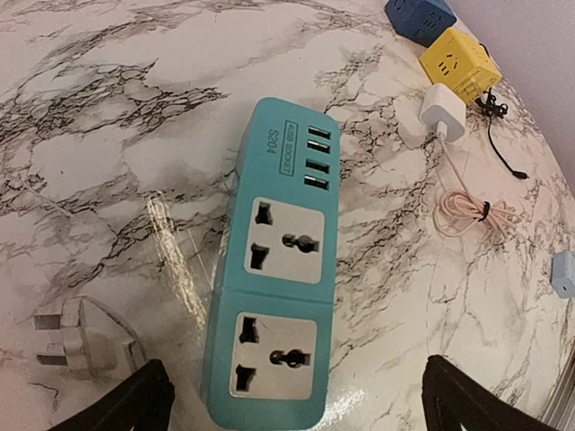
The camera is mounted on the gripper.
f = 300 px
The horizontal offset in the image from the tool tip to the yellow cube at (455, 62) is 0.164 meters right.
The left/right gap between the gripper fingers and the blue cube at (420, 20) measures 0.146 meters right.
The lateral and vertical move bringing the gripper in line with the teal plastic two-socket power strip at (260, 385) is 0.013 meters left and 0.014 meters down.
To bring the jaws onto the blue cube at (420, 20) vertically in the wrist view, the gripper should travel 0.184 meters up.
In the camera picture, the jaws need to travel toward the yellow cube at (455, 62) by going up.
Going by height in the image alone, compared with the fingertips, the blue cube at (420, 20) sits higher.
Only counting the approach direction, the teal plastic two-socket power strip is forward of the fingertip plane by 0.007 meters.
